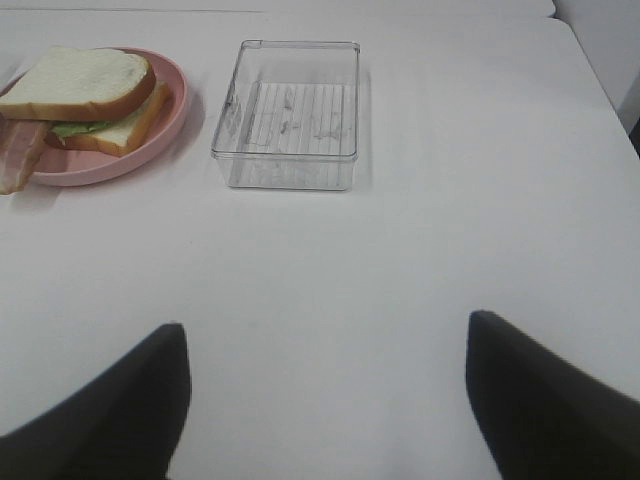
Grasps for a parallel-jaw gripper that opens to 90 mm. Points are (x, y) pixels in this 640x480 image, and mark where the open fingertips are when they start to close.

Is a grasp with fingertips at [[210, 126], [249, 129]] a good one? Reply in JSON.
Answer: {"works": true}

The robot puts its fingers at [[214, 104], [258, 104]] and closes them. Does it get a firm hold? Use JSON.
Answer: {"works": true}

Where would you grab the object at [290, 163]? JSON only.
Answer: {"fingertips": [[210, 115], [255, 118]]}

